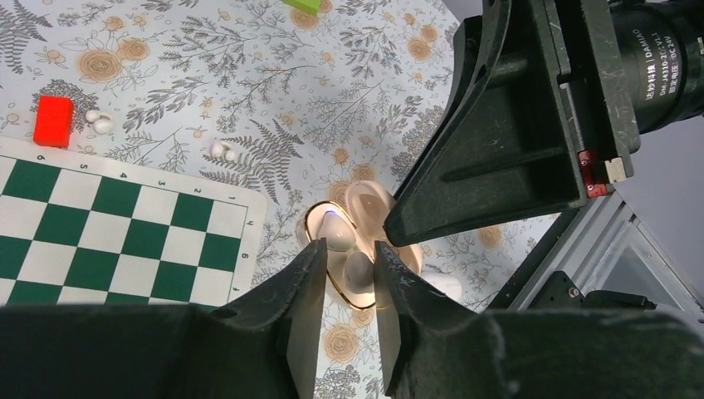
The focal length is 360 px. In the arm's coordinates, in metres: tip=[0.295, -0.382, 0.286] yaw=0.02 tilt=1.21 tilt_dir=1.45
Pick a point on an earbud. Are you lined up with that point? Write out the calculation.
Earbud: pixel (335, 230)
Where the gripper would land if it went straight down: (346, 249)
Gap right in the image ≈ -0.005 m
Gap up in the image ≈ 0.008 m
Image right, in the arm's axes = (cos(yaw), sin(yaw)) = (cos(0.02), sin(0.02)) = (1.000, 0.020)
Image up, in the arm's axes = (-sin(yaw), cos(yaw)) = (-0.020, 1.000)
Move = gap right × image right + gap up × image up = -0.005 × (1.000, 0.020) + 0.008 × (-0.020, 1.000) = (-0.005, 0.008) m
Target = tip + move = (0.295, -0.382) + (-0.005, 0.008) = (0.290, -0.374) m
Length of the move = √((-0.005)² + 0.008²) = 0.009 m
Lined up (within 0.02 m)? 0.009 < 0.02, so yes
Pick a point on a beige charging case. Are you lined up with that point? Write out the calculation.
Beige charging case: pixel (370, 201)
Where the gripper would land if it went straight down: (346, 249)
Gap right in the image ≈ 0.012 m
Gap up in the image ≈ 0.023 m
Image right, in the arm's axes = (cos(yaw), sin(yaw)) = (cos(0.02), sin(0.02)) = (1.000, 0.020)
Image up, in the arm's axes = (-sin(yaw), cos(yaw)) = (-0.020, 1.000)
Move = gap right × image right + gap up × image up = 0.012 × (1.000, 0.020) + 0.023 × (-0.020, 1.000) = (0.012, 0.023) m
Target = tip + move = (0.295, -0.382) + (0.012, 0.023) = (0.307, -0.359) m
Length of the move = √(0.012² + 0.023²) = 0.026 m
Lined up (within 0.02 m)? 0.026 ≥ 0.02, so no
